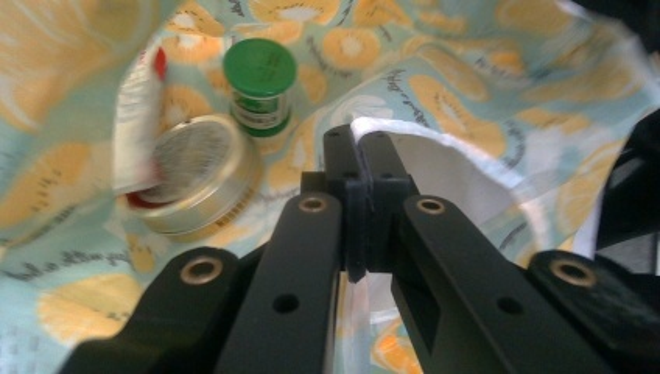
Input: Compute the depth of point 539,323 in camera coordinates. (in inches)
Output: About 2 in from the camera.
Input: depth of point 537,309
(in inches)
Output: Roughly 2 in from the viewpoint.
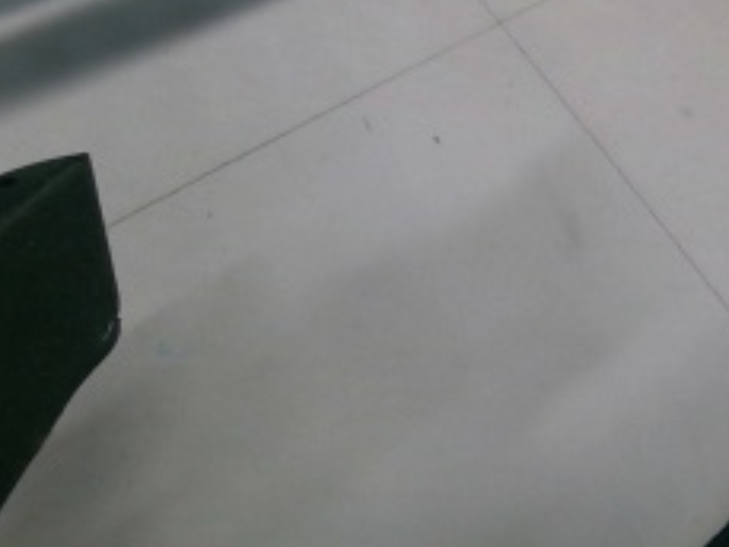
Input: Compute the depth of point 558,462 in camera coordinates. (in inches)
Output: About 5 in from the camera.
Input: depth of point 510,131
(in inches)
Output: Roughly 6 in from the viewpoint.
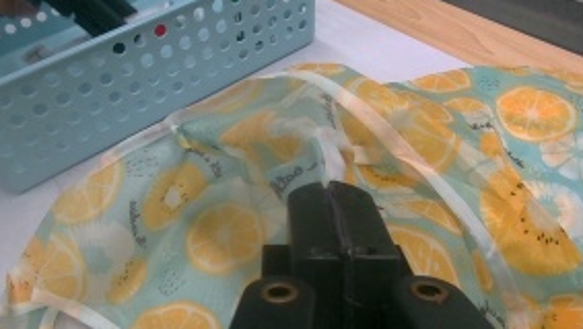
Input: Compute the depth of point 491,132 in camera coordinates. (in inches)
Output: About 11 in from the camera.
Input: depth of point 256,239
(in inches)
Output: Roughly 9 in from the viewpoint.
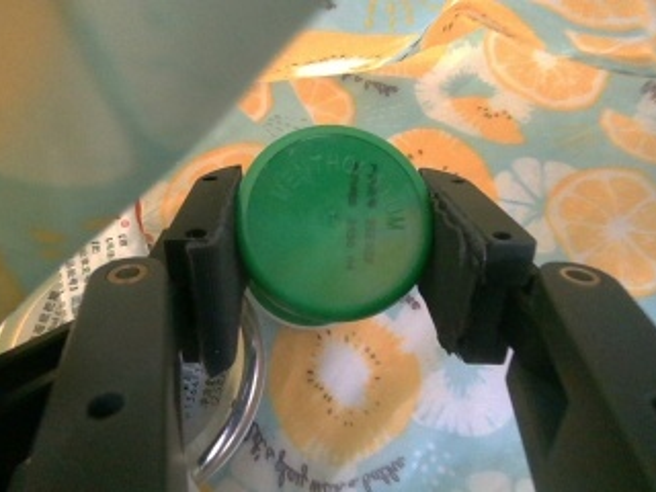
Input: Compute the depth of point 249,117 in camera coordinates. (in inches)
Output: About 6 in from the camera.
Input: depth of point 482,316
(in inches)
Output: Roughly 3 in from the viewpoint.
